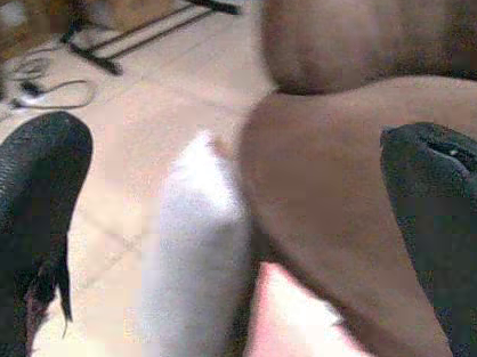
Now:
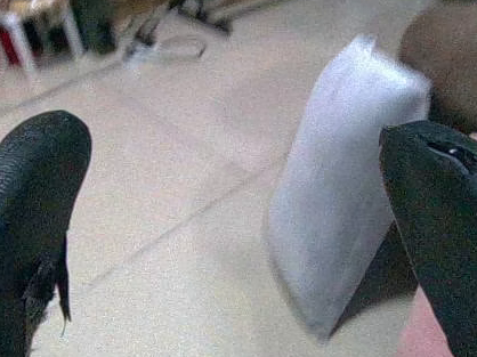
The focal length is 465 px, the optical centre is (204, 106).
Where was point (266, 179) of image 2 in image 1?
[145, 247]
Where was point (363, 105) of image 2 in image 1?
[195, 223]
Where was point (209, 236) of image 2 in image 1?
[89, 317]
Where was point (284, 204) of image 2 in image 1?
[146, 297]
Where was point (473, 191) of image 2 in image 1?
on the gripper
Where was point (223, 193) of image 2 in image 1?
[104, 266]
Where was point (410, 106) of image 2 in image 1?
[229, 230]
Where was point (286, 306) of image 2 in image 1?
out of view
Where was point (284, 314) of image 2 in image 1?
out of view
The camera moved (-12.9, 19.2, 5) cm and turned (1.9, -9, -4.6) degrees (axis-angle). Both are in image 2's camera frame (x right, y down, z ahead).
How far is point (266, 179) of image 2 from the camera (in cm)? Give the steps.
Match in image 1: (145, 247)
Lens distortion: small
Corrected for the turn = (145, 247) rotated by (-1.9, 9, 4.6) degrees = (206, 260)
Parallax in y = 260 - 179 = 81 px
Pixels from centre = 260 - 106 = 154 px
Depth = (focal length * move down - pixels from centre * move ahead) / parallax = (465 * 19.2 - 154 * 5) / 81 = (8928 - 770) / 81 = 8158 / 81 = 100.7 cm
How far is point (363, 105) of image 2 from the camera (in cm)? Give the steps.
Match in image 1: (195, 223)
Lens distortion: small
Corrected for the turn = (195, 223) rotated by (-1.9, 9, 4.6) degrees = (258, 242)
Parallax in y = 242 - 105 = 137 px
Pixels from centre = 242 - 106 = 136 px
Depth = (focal length * move down - pixels from centre * move ahead) / parallax = (465 * 19.2 - 136 * 5) / 137 = (8928 - 680) / 137 = 8248 / 137 = 60.2 cm
